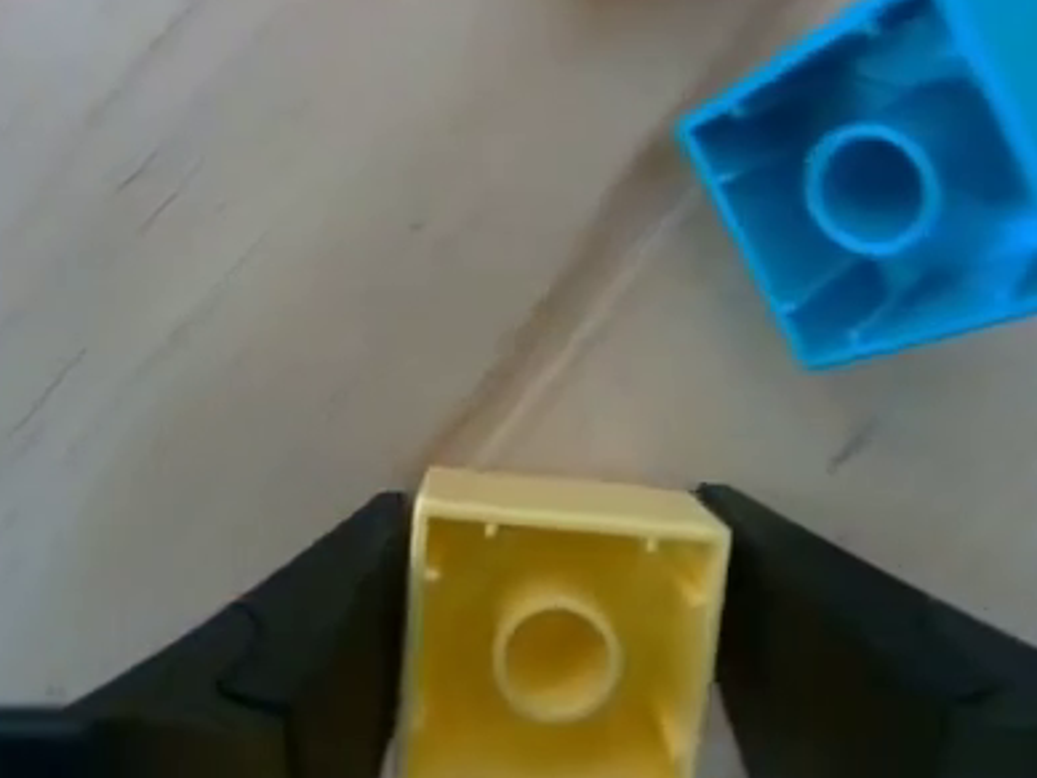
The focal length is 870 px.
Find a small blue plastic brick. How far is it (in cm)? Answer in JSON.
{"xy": [926, 153], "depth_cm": 7.5}
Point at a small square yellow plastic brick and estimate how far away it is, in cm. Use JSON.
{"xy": [558, 646], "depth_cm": 9.3}
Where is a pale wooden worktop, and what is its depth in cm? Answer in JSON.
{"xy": [102, 286], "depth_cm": 10.2}
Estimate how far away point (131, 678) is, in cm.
6.2
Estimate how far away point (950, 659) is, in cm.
6.4
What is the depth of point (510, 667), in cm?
9.1
